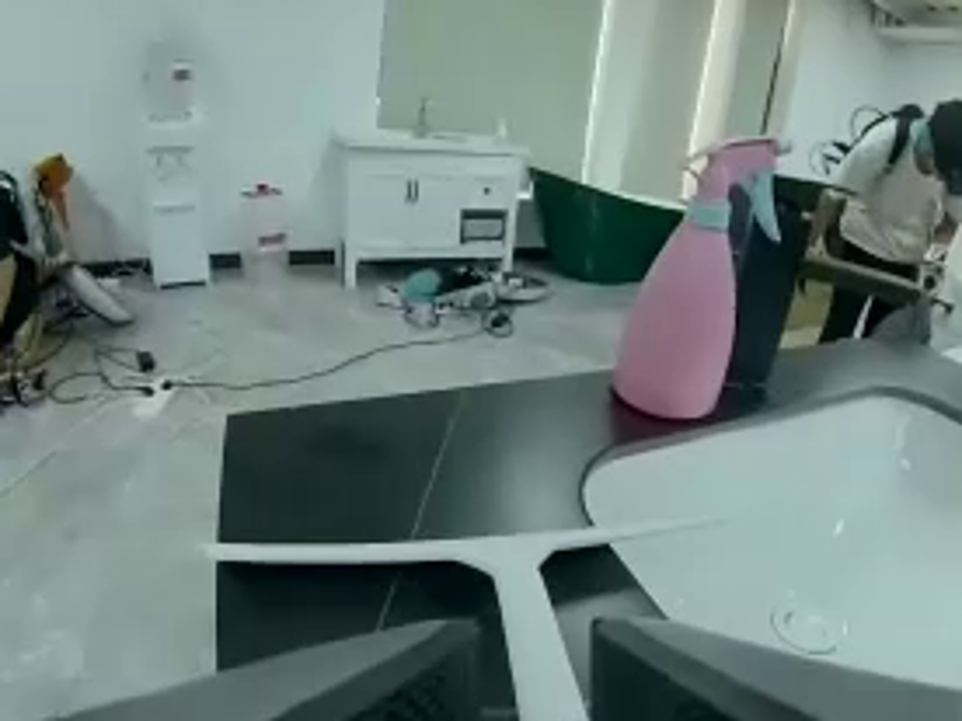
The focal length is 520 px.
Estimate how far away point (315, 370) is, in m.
1.896
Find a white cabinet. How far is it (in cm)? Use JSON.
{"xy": [420, 210], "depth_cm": 275.6}
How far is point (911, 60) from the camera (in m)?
3.934
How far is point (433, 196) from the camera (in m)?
2.750
